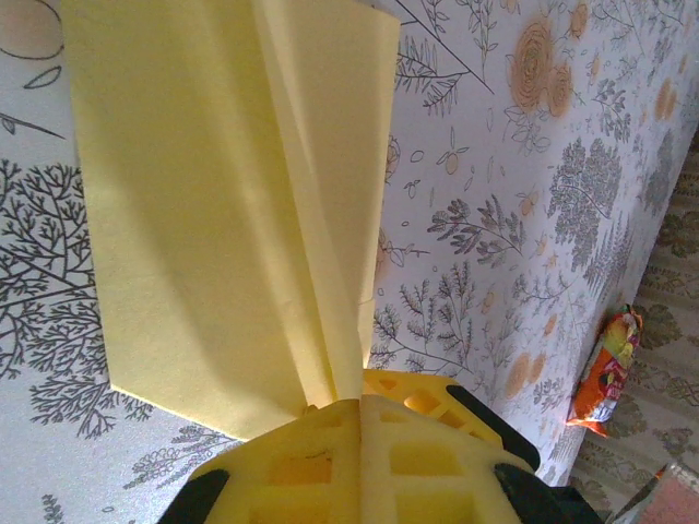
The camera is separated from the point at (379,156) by 0.153 metres.
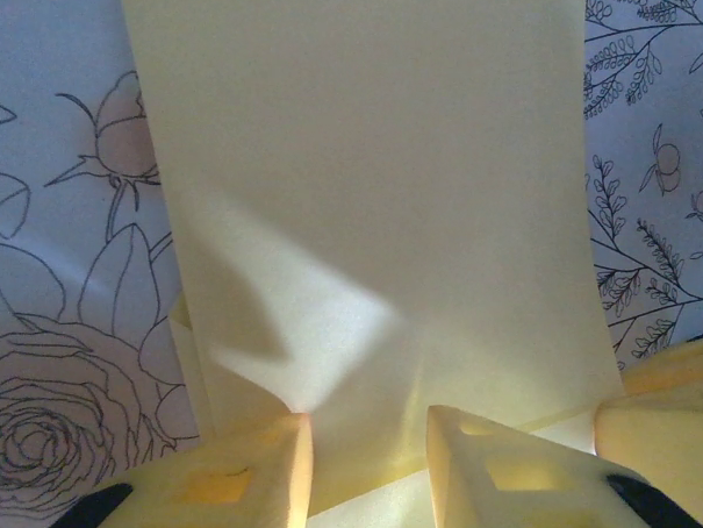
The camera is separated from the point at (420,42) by 0.095 metres.
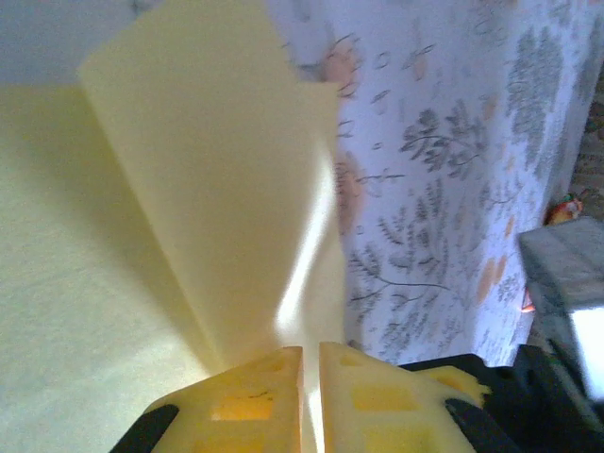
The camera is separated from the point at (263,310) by 0.102 metres.
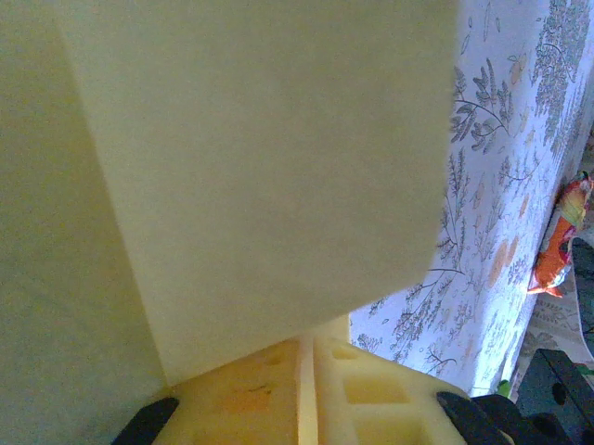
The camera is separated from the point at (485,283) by 0.251 metres.
